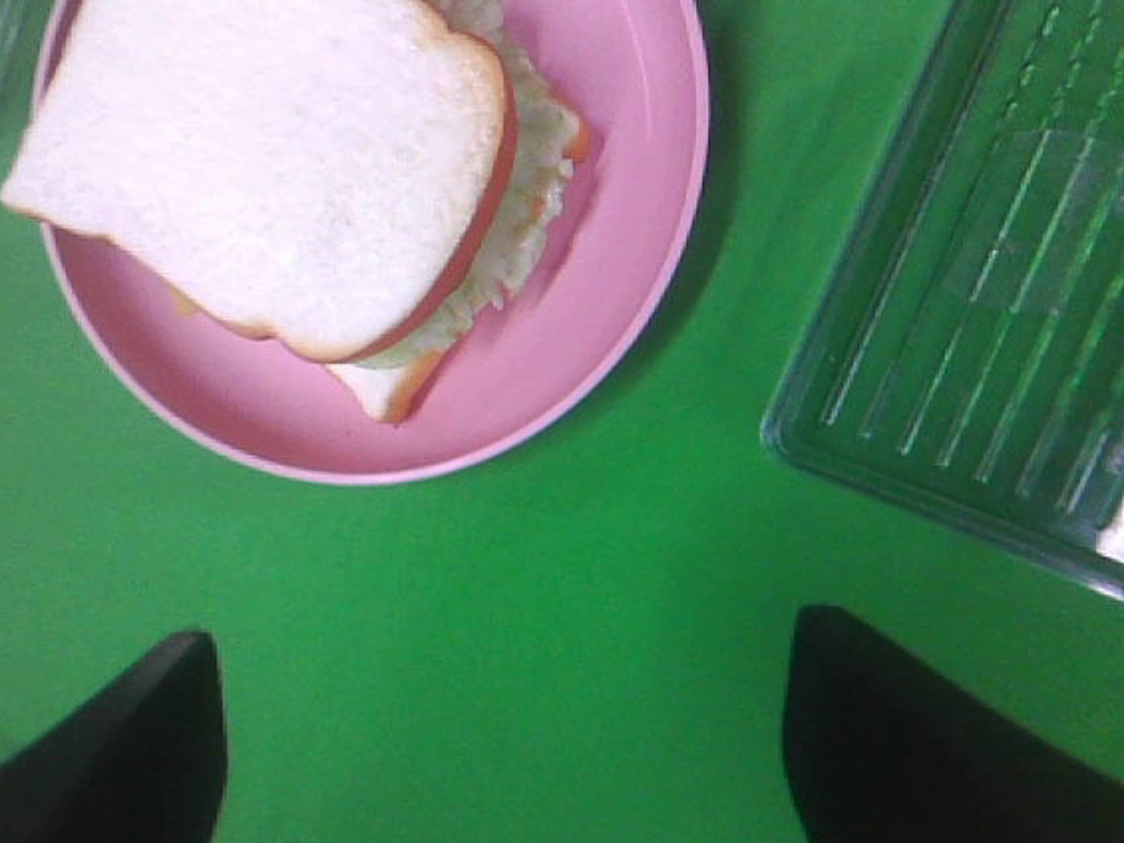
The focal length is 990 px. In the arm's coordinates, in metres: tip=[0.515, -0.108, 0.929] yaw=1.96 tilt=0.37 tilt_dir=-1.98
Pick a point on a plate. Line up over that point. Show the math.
Plate: pixel (621, 52)
Spot straight below the gripper: (635, 476)
Offset right in the picture ≈ -0.007 m
Offset up in the picture ≈ 0.124 m
Picture right, in the arm's axes = (cos(yaw), sin(yaw)) = (cos(1.96), sin(1.96)) = (-0.379, 0.925)
Picture up, in the arm's axes = (-sin(yaw), cos(yaw)) = (-0.925, -0.379)
Move = offset right · picture right + offset up · picture up = -0.007 · (-0.379, 0.925) + 0.124 · (-0.925, -0.379) = (-0.112, -0.053) m
Goal = tip + move = (0.515, -0.108) + (-0.112, -0.053) = (0.403, -0.161) m
Length of the move = √((-0.112)² + (-0.053)²) = 0.124 m
Lined up before the move (within 0.02 m)? 0.124 ≥ 0.02, so no
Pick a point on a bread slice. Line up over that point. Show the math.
Bread slice: pixel (299, 152)
Spot straight below the gripper: (635, 476)
Offset right in the picture ≈ -0.086 m
Offset up in the picture ≈ 0.090 m
Picture right, in the arm's axes = (cos(yaw), sin(yaw)) = (cos(1.96), sin(1.96)) = (-0.379, 0.925)
Picture up, in the arm's axes = (-sin(yaw), cos(yaw)) = (-0.925, -0.379)
Move = offset right · picture right + offset up · picture up = -0.086 · (-0.379, 0.925) + 0.090 · (-0.925, -0.379) = (-0.051, -0.114) m
Goal = tip + move = (0.515, -0.108) + (-0.051, -0.114) = (0.464, -0.222) m
Length of the move = √((-0.051)² + (-0.114)²) = 0.125 m
Lined up before the move (within 0.02 m)? 0.125 ≥ 0.02, so no
